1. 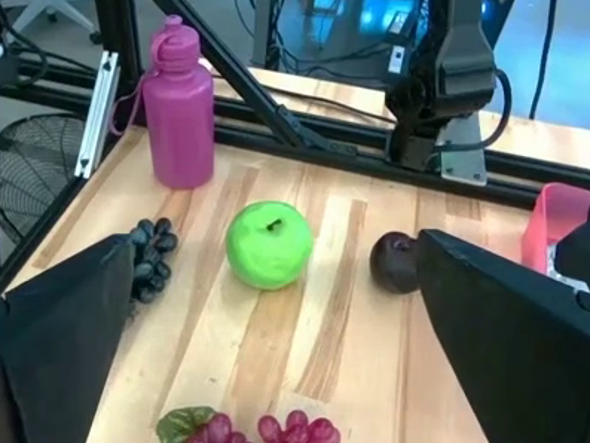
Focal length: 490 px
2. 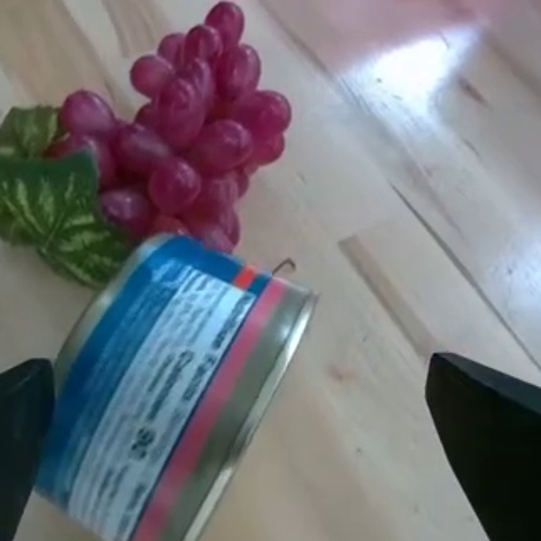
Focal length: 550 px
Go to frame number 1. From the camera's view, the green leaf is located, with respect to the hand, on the left.
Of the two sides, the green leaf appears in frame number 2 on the left.
